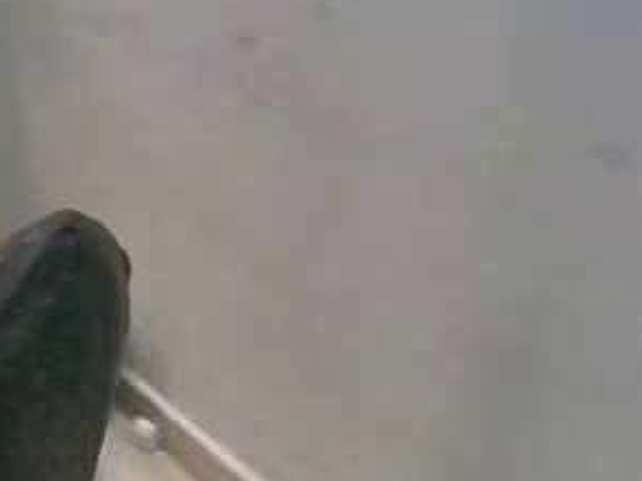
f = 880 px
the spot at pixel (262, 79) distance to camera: 34.3 inches.
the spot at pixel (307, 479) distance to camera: 40.0 inches.
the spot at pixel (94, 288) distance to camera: 3.6 inches.
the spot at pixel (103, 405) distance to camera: 3.7 inches.
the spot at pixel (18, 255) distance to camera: 3.5 inches.
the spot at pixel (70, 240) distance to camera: 3.7 inches.
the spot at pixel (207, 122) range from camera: 37.2 inches.
